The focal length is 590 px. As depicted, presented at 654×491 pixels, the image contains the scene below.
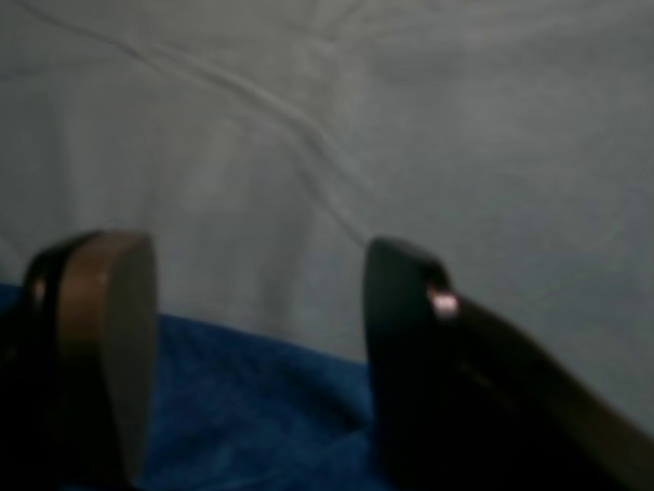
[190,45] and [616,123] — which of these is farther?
[190,45]

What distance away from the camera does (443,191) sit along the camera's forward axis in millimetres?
254

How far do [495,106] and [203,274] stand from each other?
0.14m

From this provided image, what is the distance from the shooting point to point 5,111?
344 mm

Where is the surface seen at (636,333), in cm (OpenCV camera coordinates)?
(10.5, 3.1, 21.5)

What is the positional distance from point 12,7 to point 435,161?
0.31 m

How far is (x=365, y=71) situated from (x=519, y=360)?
9.14 inches

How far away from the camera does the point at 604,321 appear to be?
0.22m

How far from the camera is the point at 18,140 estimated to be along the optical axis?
1.085ft

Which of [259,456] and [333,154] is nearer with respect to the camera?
[259,456]

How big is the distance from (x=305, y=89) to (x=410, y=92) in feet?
0.17

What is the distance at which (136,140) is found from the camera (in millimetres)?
307

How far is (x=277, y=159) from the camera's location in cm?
28.1

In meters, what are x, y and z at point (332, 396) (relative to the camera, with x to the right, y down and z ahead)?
(0.001, 0.054, 0.210)

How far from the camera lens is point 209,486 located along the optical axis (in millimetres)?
196

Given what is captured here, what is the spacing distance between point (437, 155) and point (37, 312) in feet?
0.69

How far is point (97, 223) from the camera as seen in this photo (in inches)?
11.41

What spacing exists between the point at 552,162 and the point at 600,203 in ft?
0.08

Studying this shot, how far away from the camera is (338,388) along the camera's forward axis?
211mm

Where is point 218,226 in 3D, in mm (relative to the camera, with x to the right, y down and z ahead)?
(-51, -8, 272)
